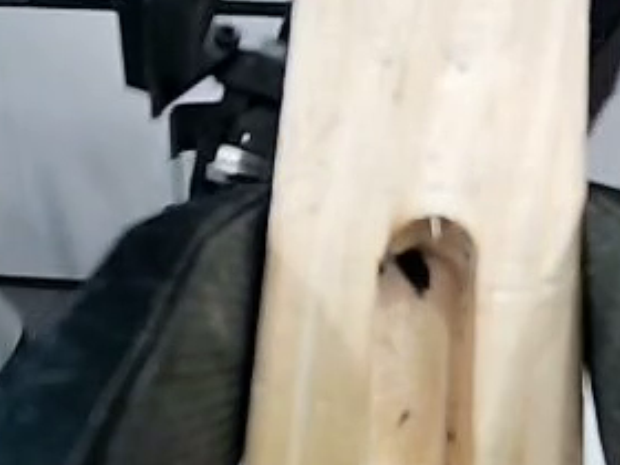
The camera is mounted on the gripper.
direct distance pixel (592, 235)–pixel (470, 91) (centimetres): 2.4
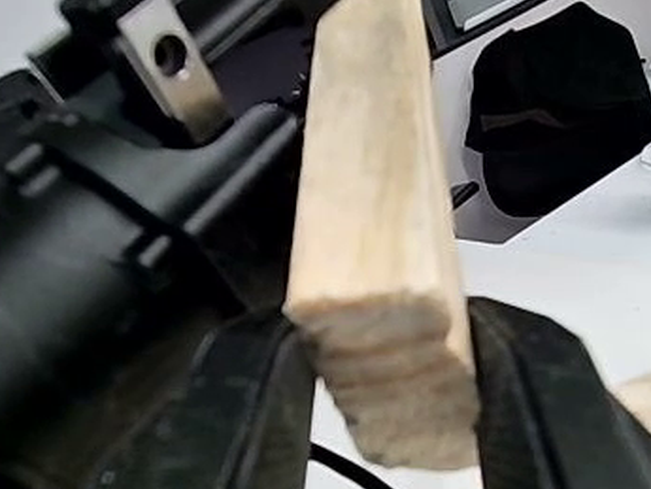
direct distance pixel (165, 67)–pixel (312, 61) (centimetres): 3.3
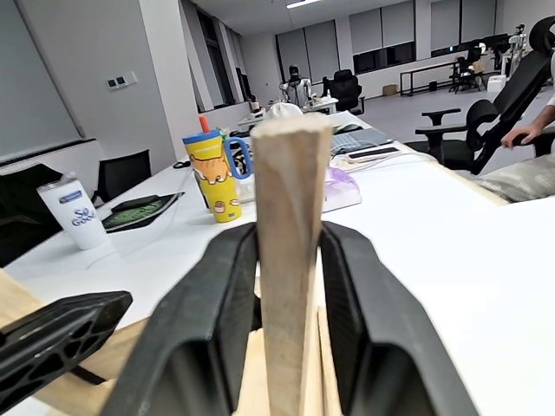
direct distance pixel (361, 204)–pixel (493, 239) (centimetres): 23.8
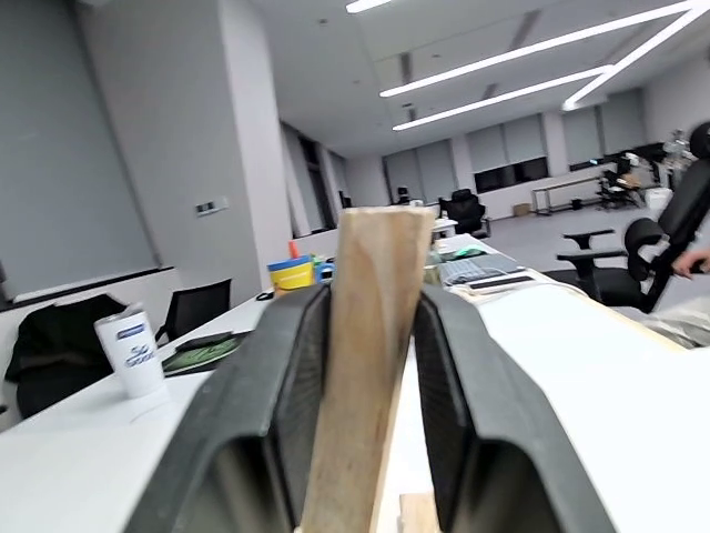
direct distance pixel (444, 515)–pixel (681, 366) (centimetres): 46.2
